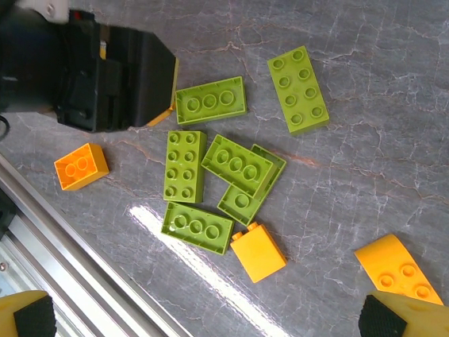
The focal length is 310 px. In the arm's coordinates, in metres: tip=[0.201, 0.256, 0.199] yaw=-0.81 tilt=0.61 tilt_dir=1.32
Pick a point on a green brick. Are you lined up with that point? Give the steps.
Green brick: at (296, 85)
Where the gripper would land if lowered vertically: (281, 240)
Gap right in the image: about 0.016 m
Gap up in the image: about 0.126 m
Image right, in the arm's axes = (cos(yaw), sin(yaw)) = (cos(-0.81), sin(-0.81)) = (0.689, -0.724)
Image up, in the arm's axes = (-sin(yaw), cos(yaw)) = (0.724, 0.689)
Move = gap right * image right + gap up * image up = 0.016 * (0.689, -0.724) + 0.126 * (0.724, 0.689) = (0.102, 0.075) m
Goal = tip + move = (0.201, 0.256) + (0.102, 0.075) = (0.303, 0.331) m
Length of the move = sqrt(0.102^2 + 0.075^2) = 0.127 m
Lined up (within 0.02 m)? 0.127 >= 0.02, so no
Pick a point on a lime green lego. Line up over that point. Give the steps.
Lime green lego: at (183, 184)
Where the gripper would land if lowered vertically: (281, 240)
Gap right in the image: about -0.082 m
Gap up in the image: about 0.049 m
Image right, in the arm's axes = (cos(yaw), sin(yaw)) = (cos(-0.81), sin(-0.81)) = (0.689, -0.724)
Image up, in the arm's axes = (-sin(yaw), cos(yaw)) = (0.724, 0.689)
Move = gap right * image right + gap up * image up = -0.082 * (0.689, -0.724) + 0.049 * (0.724, 0.689) = (-0.021, 0.093) m
Goal = tip + move = (0.201, 0.256) + (-0.021, 0.093) = (0.180, 0.349) m
Length of the move = sqrt((-0.021)^2 + 0.093^2) = 0.095 m
Lined up already (within 0.02 m)? 0.095 >= 0.02, so no
